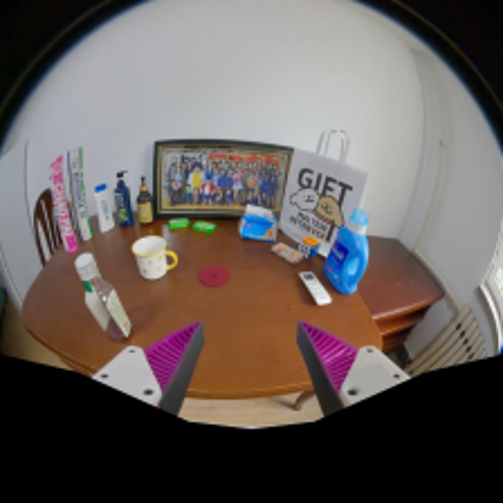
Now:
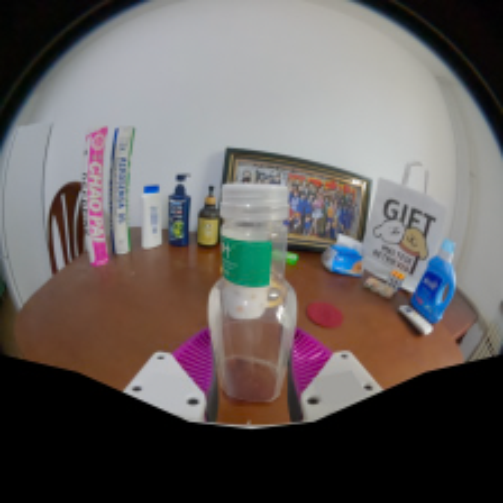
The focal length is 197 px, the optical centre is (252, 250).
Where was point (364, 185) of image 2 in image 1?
[287, 154]
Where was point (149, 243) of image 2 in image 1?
[105, 228]
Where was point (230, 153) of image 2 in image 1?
[158, 145]
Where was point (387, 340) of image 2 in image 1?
[266, 302]
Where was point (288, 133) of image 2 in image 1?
[210, 117]
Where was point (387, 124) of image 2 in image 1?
[323, 91]
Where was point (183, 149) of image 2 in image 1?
[125, 146]
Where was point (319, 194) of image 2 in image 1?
[239, 168]
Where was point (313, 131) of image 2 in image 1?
[234, 110]
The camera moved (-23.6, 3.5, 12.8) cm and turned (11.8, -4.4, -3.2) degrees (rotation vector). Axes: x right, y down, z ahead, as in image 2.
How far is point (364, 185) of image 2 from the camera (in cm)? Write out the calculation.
Same point in image 1: (287, 154)
Lens distortion: too large to triangulate
Depth ~ 69.6 cm
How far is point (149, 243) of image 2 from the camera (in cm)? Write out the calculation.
Same point in image 1: (105, 228)
Lens distortion: too large to triangulate
Depth ~ 57.2 cm
